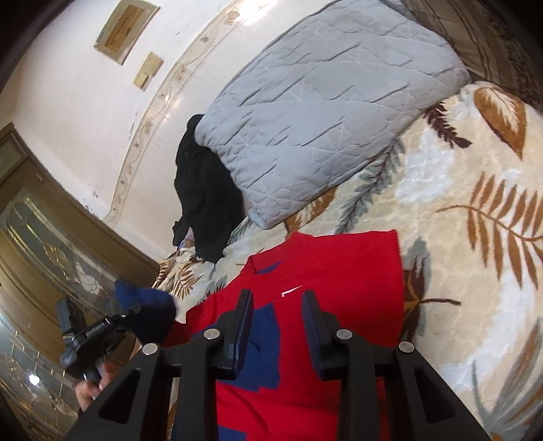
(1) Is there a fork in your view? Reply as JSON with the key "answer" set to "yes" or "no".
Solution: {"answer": "no"}
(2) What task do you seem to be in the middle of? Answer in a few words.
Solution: Handling or folding clothes
(3) which is deeper the point at <254, 238> or the point at <319, 352>
Solution: point at <254, 238>
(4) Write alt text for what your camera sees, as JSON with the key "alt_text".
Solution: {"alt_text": "Tilted view of a red and blue garment spread on leaf-patterned bedding, with a grey quilted item and a black garment behind it and dark gripper fingers in front."}
